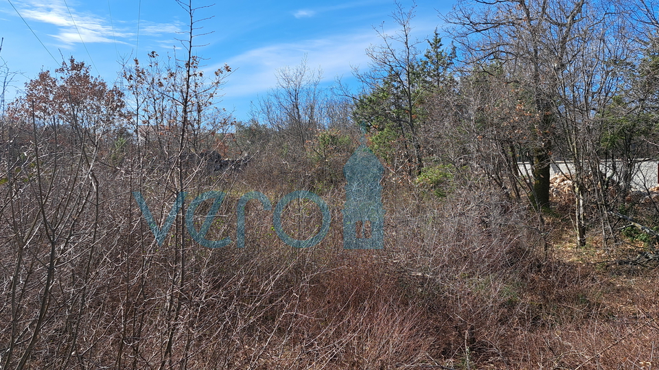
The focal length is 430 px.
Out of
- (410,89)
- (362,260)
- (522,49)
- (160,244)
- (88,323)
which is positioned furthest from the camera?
(410,89)

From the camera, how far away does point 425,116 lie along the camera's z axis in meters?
12.4

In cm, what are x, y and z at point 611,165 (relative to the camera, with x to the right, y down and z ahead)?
(609, -43, 929)

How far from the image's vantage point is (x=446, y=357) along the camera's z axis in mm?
5043

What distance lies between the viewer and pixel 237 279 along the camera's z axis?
485 cm

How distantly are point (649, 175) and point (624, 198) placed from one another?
2909mm

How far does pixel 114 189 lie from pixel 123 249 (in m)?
2.01

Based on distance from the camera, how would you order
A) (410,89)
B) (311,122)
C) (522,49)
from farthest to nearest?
(311,122) > (410,89) > (522,49)

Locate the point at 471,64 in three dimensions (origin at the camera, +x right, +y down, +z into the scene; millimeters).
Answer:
(3577, -3017, 10789)

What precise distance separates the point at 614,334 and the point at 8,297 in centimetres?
525

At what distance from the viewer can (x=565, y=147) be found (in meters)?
10.1

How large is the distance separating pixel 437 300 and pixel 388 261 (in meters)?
0.90

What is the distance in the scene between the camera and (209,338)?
10.6 ft

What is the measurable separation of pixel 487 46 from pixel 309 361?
932 cm

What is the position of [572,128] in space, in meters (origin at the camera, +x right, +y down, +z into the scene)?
(4.89, -1.15, 8.66)

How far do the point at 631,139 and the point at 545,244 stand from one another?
3.03 m

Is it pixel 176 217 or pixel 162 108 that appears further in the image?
pixel 162 108

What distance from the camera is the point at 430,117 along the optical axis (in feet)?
37.9

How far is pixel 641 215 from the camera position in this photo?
9227 mm

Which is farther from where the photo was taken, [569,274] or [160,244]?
[569,274]

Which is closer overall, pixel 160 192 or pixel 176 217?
pixel 176 217

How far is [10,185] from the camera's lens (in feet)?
6.13

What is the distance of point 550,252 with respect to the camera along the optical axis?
8.55m
